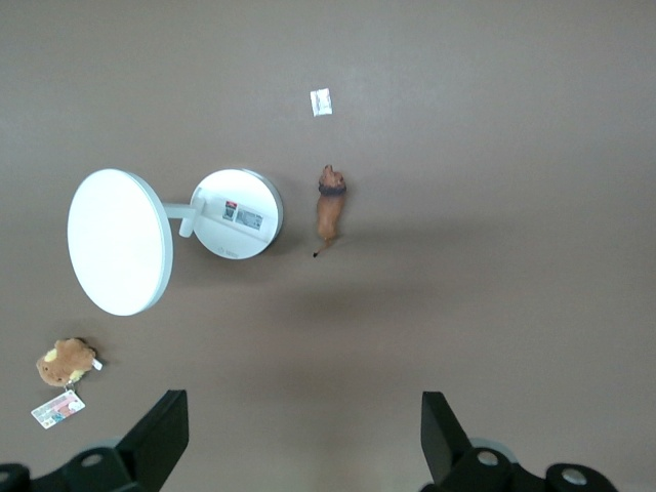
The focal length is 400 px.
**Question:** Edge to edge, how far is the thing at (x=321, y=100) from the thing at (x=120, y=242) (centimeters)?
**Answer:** 10

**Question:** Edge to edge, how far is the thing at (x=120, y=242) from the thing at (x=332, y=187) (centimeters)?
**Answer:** 5

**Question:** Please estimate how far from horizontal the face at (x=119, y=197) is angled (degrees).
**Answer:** 22

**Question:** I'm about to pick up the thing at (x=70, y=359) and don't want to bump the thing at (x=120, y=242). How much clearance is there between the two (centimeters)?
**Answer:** 25

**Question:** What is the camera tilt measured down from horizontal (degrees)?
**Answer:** 76

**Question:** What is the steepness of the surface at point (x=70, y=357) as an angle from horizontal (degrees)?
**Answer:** 31

